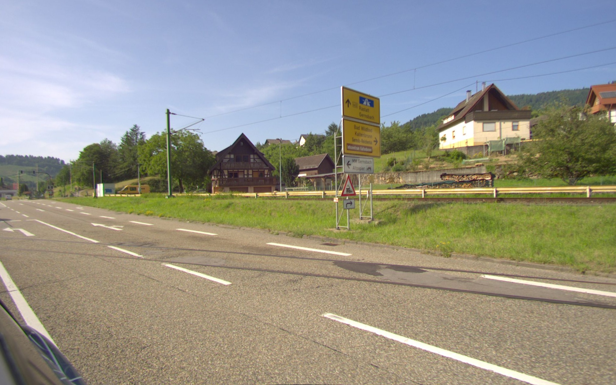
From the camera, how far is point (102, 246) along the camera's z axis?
9.42m

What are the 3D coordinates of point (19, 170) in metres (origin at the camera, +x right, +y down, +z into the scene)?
(-60.16, -4.31, 67.92)

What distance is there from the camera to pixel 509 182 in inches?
1368

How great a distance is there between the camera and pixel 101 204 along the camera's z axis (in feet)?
105

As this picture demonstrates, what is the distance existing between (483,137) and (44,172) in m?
88.2

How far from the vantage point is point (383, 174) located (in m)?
43.4

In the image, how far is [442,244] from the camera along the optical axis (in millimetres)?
8042

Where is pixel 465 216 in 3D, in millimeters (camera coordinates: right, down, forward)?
(5190, 772, 10250)

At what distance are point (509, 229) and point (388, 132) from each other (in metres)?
57.4

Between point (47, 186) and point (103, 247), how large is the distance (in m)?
80.2

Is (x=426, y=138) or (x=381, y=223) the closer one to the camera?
(x=381, y=223)

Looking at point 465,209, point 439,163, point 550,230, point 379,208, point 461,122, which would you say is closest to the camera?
point 550,230

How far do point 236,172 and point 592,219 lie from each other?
152ft

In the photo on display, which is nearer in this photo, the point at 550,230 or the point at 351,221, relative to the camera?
the point at 550,230

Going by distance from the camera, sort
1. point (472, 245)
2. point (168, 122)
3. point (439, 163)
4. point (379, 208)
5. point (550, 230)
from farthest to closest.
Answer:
1. point (439, 163)
2. point (168, 122)
3. point (379, 208)
4. point (550, 230)
5. point (472, 245)

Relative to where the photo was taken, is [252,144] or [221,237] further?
[252,144]

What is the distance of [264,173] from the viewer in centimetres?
5229

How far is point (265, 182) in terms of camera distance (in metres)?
48.3

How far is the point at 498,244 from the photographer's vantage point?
7.86 meters

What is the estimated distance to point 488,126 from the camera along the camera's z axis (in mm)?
50292

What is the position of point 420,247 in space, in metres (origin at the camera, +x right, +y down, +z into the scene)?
(2.98, 1.39, 8.14)

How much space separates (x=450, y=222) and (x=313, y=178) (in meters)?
33.6

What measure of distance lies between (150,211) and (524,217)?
2098 centimetres
